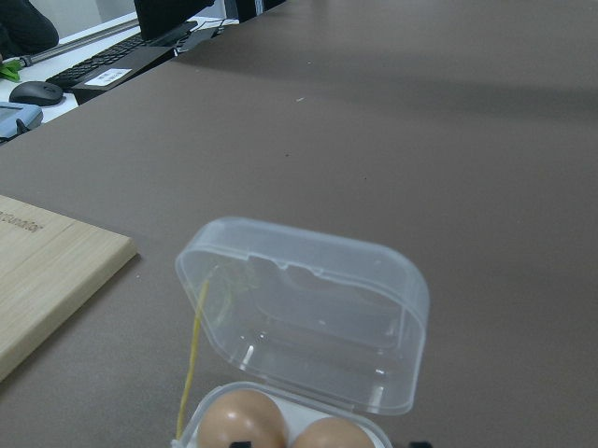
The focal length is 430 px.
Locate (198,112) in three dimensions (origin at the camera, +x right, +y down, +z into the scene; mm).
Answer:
(-134, -152, 577)

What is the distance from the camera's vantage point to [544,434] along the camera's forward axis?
0.233 meters

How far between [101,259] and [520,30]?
2.547 feet

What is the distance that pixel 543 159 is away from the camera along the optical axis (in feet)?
1.443

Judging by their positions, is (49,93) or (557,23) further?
(49,93)

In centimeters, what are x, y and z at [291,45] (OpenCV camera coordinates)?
(-1.3, -32.1, 76.9)

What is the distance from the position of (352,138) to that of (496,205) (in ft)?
0.588

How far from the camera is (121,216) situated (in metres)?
0.410

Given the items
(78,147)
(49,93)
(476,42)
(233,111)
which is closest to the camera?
(78,147)

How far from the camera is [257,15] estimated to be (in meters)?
0.985

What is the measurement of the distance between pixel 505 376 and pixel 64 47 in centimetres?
135.8

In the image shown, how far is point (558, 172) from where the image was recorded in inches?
16.52

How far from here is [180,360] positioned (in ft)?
0.930

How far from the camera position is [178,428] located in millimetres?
247

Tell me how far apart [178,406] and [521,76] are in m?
0.601

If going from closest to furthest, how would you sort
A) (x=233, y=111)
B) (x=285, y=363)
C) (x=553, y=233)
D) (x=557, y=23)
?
(x=285, y=363) < (x=553, y=233) < (x=233, y=111) < (x=557, y=23)

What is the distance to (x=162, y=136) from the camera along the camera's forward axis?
52.9 cm

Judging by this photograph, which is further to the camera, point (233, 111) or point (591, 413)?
point (233, 111)

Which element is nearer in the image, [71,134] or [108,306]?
[108,306]

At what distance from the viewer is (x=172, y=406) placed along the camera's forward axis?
259 millimetres

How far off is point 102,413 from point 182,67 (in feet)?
1.950

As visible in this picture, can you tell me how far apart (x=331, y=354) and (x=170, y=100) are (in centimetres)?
50.5

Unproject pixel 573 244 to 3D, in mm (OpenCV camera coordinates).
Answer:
(217, 14, 343)
